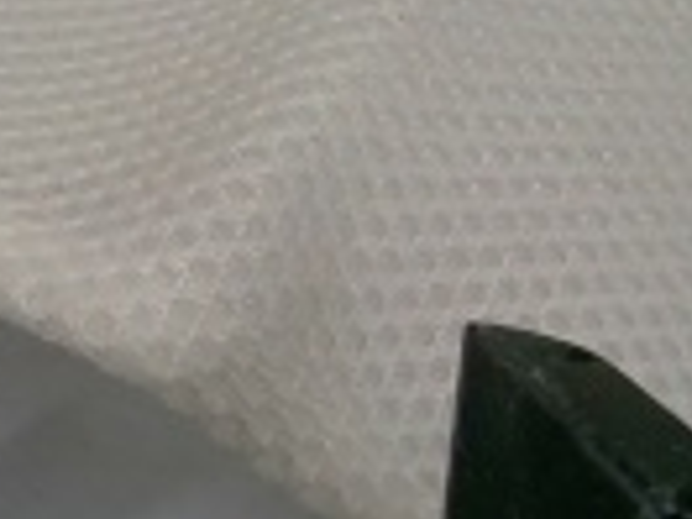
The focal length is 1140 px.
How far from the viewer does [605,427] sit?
0.09m

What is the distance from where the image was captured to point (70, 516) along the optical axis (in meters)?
0.13

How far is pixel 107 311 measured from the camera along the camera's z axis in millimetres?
126

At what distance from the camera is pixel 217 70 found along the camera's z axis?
0.575ft

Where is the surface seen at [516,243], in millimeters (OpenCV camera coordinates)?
(24, -2, 178)

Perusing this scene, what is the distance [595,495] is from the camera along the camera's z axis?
3.30 inches

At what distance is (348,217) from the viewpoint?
6.47 inches

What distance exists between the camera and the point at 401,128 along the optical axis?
0.586 feet

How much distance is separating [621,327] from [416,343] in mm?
36

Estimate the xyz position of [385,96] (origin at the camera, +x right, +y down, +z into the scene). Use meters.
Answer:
(0.005, -0.024, 0.180)

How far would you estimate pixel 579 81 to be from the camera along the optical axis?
20.4 centimetres

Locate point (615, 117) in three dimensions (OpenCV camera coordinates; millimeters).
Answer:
(42, -22, 203)

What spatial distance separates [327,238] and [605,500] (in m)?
0.08

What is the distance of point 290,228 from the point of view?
0.15m
